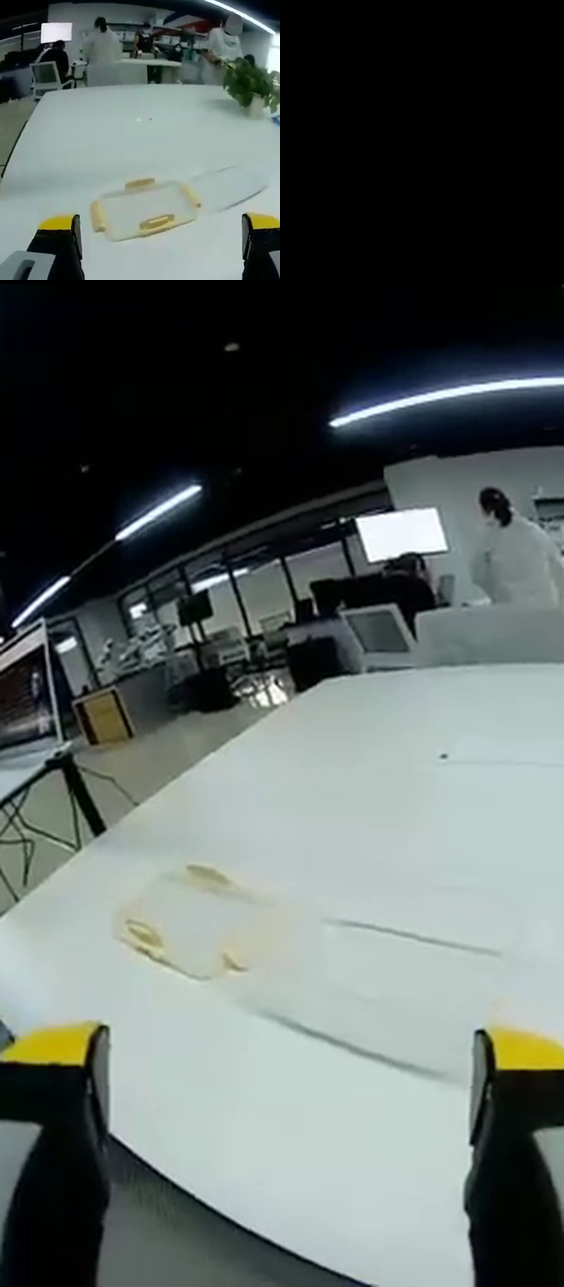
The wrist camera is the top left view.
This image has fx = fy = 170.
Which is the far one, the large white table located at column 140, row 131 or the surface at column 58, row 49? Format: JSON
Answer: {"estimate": "surface at column 58, row 49"}
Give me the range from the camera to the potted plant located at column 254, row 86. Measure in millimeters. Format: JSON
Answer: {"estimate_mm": 670}
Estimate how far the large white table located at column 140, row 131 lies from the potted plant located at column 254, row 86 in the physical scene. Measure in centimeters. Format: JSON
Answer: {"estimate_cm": 59.6}
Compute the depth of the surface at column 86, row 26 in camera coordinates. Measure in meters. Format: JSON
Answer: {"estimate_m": 3.822}
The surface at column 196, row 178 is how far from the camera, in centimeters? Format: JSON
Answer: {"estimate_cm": 38.3}
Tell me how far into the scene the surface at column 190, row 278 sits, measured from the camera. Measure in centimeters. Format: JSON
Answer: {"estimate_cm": 18.8}
